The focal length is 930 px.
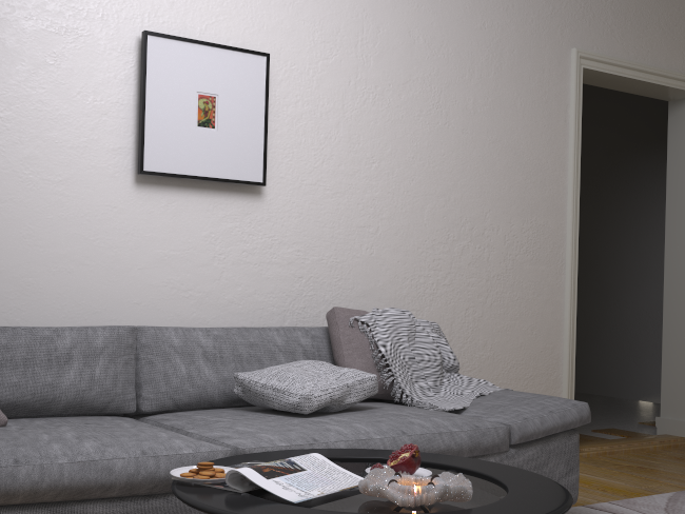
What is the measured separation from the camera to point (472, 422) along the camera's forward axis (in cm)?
332

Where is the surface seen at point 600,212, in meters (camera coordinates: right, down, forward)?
(2.43, -0.42, 8.86)

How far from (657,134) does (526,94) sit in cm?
381

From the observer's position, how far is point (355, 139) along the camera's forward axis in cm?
440

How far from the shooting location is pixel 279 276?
4.16 metres

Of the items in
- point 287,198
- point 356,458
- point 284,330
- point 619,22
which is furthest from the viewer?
point 619,22

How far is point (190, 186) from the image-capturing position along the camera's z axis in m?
3.92

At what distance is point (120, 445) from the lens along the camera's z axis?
104 inches

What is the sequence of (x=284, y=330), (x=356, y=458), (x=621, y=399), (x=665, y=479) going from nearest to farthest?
(x=356, y=458)
(x=284, y=330)
(x=665, y=479)
(x=621, y=399)

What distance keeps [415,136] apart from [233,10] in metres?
1.10

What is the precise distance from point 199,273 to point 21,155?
86 cm

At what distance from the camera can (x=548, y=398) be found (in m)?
3.64

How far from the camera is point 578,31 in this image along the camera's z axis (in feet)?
17.2

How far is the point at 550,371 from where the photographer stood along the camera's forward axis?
16.7 ft

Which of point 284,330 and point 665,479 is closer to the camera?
point 284,330

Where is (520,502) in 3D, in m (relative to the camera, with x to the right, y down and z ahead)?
(0.39, 0.54, 2.04)

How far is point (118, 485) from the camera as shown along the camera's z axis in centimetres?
252

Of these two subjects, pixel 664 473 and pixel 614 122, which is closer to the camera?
pixel 664 473

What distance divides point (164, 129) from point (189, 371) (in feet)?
3.29

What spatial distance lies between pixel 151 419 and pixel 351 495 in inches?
57.2

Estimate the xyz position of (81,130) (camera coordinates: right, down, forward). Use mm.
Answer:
(-1025, -498, 3669)

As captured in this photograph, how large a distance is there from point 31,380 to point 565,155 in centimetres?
321

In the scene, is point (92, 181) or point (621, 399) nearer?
point (92, 181)
